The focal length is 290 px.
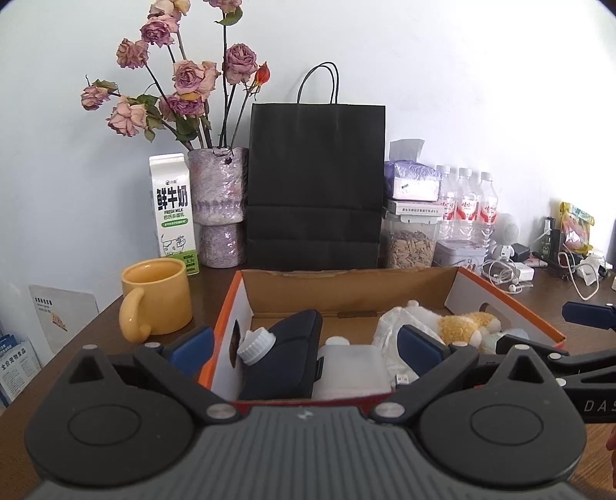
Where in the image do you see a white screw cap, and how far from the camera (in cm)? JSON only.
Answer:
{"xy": [255, 346], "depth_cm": 26.2}

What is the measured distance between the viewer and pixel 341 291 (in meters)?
0.391

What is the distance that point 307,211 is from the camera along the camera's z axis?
1.763ft

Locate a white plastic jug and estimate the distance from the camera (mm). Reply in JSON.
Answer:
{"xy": [350, 369], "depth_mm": 232}

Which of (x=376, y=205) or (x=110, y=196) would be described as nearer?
(x=376, y=205)

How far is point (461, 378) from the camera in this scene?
73 mm

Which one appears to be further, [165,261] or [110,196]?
[110,196]

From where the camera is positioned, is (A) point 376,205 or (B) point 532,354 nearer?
(B) point 532,354

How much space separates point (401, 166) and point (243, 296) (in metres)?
0.349

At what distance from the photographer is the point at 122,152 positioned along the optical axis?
0.603 metres

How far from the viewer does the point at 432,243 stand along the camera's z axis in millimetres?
544

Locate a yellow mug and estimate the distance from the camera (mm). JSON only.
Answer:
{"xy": [155, 298], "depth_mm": 318}

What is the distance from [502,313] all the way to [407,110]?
0.490m

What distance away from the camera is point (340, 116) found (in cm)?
48.7

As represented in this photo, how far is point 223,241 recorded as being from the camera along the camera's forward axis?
56.2 cm

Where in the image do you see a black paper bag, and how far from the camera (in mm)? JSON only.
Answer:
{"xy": [316, 184], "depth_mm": 523}

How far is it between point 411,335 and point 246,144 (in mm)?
562

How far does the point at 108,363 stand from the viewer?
0.069 meters

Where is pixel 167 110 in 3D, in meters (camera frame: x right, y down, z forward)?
(-0.283, -0.301, 0.485)

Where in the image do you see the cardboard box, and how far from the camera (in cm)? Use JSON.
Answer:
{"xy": [346, 292], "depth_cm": 39.2}

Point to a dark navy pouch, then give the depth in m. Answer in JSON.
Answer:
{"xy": [285, 353], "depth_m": 0.247}

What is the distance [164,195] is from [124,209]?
296mm

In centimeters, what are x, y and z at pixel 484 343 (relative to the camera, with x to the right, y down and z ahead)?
(18.0, 8.7, 24.0)
